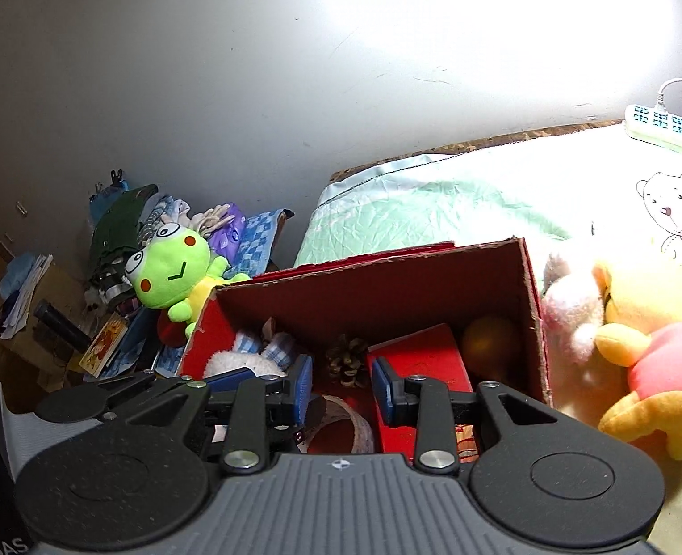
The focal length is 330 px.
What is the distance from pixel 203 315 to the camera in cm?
30.9

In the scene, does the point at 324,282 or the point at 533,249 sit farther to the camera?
the point at 533,249

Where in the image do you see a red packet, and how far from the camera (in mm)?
(426, 362), 270 mm

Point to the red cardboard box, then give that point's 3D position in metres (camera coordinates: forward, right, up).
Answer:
[379, 286], at (0.272, 0.031, -0.007)

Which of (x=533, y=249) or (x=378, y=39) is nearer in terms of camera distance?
(x=533, y=249)

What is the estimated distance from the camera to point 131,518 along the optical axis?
0.034 meters

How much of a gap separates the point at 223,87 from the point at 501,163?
1.802 feet

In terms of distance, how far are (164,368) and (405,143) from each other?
24.28 inches

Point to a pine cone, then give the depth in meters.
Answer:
[346, 358], 0.308 meters

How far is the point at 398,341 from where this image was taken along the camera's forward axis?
29.6 cm

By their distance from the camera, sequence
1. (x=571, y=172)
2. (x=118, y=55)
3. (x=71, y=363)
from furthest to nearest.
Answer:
(x=71, y=363) > (x=118, y=55) > (x=571, y=172)

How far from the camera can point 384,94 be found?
0.540 metres

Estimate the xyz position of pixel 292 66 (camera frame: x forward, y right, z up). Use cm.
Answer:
(52.6, -9.1, 39.1)

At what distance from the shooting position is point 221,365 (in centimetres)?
26.0

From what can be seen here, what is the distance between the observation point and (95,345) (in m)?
0.654

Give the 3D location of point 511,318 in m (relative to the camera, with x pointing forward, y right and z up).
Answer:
(0.257, 0.145, -0.034)

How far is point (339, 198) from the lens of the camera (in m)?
0.595

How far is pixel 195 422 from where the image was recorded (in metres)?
0.071

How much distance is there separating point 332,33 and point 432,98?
0.699 feet

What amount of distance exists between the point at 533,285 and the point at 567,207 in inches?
10.57

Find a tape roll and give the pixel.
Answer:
[350,422]
